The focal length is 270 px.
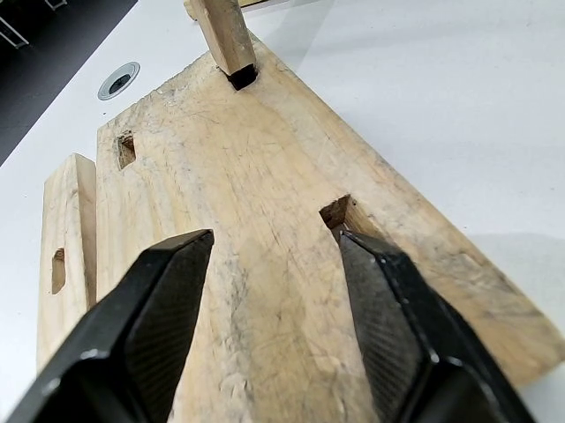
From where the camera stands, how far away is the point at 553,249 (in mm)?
90

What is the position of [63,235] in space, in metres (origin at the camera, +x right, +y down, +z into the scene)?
(-0.132, 0.006, 0.160)

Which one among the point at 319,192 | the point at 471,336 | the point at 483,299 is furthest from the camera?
the point at 319,192

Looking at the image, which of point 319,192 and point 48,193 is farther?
point 48,193

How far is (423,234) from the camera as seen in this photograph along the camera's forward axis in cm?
9.2

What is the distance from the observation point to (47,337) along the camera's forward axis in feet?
0.426

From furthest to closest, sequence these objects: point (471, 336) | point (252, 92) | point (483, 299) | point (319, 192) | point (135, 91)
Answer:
1. point (135, 91)
2. point (252, 92)
3. point (319, 192)
4. point (483, 299)
5. point (471, 336)

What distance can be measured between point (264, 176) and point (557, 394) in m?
0.123

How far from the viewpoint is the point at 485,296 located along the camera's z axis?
8.0 centimetres

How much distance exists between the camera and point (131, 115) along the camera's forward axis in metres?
0.190

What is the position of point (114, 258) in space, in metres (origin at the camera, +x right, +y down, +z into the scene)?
(-0.087, 0.017, 0.139)

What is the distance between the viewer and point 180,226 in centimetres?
13.1

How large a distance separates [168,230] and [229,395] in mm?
79

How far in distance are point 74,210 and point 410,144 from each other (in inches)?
7.68

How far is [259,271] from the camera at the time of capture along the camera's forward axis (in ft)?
0.350

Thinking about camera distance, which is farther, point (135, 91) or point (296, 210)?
point (135, 91)

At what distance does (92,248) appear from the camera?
15.1 cm

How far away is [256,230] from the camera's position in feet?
0.377

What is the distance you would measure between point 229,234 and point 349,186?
56 millimetres

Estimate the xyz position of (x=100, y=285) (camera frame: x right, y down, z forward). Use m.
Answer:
(-0.091, 0.030, 0.134)

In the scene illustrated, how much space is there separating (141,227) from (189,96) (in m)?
0.096

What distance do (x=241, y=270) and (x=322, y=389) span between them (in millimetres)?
51
